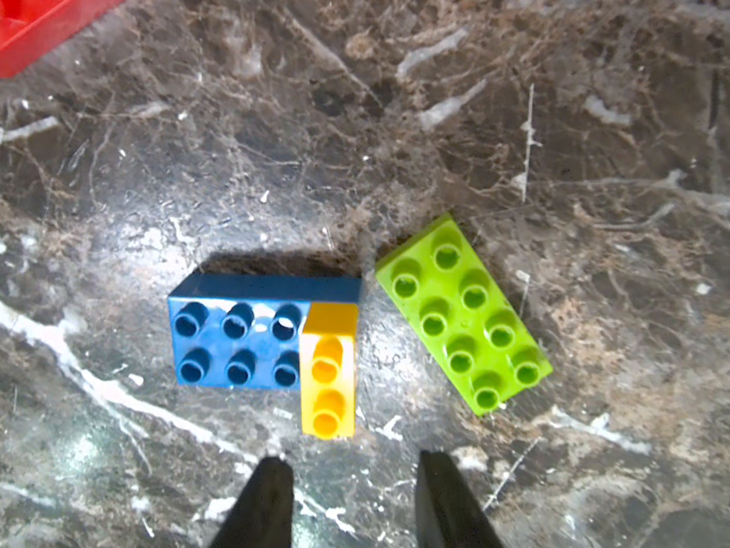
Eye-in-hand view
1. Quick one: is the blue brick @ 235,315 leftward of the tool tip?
Yes
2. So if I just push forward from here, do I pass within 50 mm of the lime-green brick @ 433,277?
Yes
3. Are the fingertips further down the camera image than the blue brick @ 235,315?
Yes
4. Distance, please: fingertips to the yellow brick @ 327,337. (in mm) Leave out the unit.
38
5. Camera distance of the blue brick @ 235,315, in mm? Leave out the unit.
142
